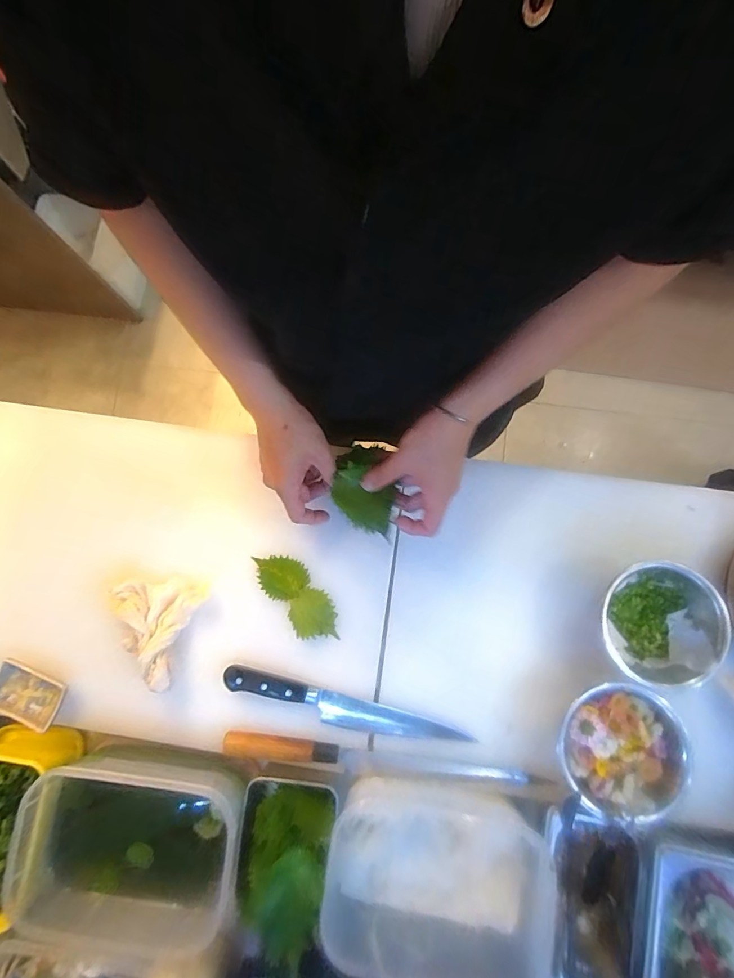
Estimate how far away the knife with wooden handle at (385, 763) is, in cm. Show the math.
Opposite edges: (222, 739), (549, 789)
True span across the view ≈ 39.8 cm
Span in the image = √((549 - 222)² + (789 - 739)²) = 331 px
Focal length ≈ 440 px
Distance = focal length × true span / span in the image = 440 × 39.8 / 331 = 52.9 cm
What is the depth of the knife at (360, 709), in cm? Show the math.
Opposite edges: (223, 673), (470, 741)
True span across the view ≈ 31.6 cm
Span in the image = √((470 - 223)² + (741 - 673)²) = 256 px
Distance = focal length × true span / span in the image = 440 × 31.6 / 256 = 54.3 cm
